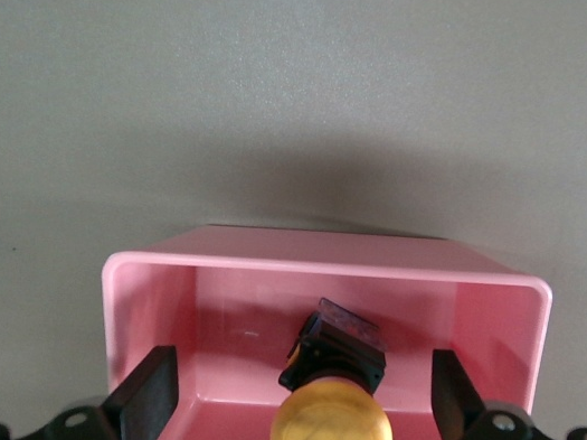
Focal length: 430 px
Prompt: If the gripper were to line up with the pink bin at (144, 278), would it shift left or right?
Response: left

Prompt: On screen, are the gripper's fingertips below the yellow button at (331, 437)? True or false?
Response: false

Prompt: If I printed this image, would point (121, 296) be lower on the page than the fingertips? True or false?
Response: false

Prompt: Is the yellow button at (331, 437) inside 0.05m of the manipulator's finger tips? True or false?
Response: true

